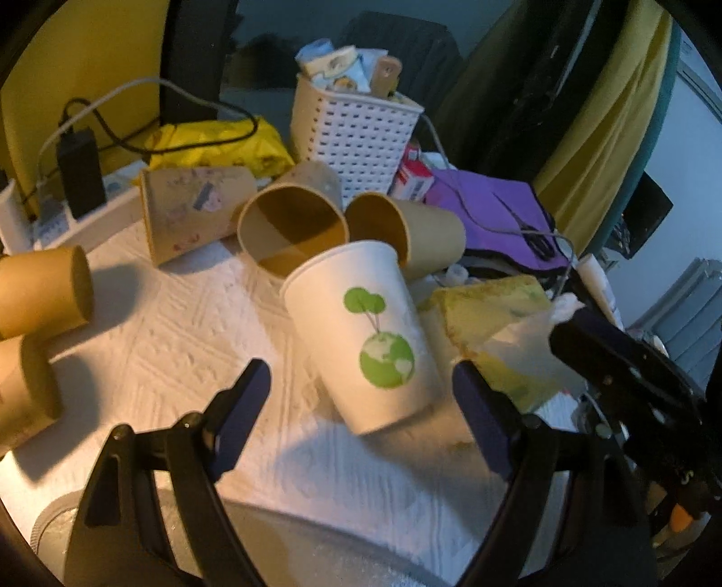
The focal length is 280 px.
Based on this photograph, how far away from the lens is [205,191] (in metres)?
0.153

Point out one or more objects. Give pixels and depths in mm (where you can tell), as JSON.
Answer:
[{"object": "round grey tray", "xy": [315, 551]}, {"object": "white cup", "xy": [361, 338], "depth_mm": 118}, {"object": "white basket", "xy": [356, 131], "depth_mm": 203}]

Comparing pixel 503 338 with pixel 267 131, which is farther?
pixel 267 131

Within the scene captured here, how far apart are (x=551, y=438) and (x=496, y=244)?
0.233 metres

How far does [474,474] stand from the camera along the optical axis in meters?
0.141

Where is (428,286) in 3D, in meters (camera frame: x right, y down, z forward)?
(0.055, -0.005, 0.216)

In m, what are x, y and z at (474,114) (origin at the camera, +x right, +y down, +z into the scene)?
(0.364, -0.563, 0.687)

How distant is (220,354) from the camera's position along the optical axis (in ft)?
0.488

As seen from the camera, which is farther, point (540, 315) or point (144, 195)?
point (540, 315)

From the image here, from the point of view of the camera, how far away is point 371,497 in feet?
0.399

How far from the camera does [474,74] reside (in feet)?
1.801

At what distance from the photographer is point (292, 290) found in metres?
0.134

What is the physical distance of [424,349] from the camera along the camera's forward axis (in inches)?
5.02

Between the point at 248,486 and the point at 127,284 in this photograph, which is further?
the point at 127,284

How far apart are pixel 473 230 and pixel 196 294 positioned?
253mm

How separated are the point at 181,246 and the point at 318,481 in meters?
0.169

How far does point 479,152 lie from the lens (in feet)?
2.487

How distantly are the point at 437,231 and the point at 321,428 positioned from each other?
0.147 m
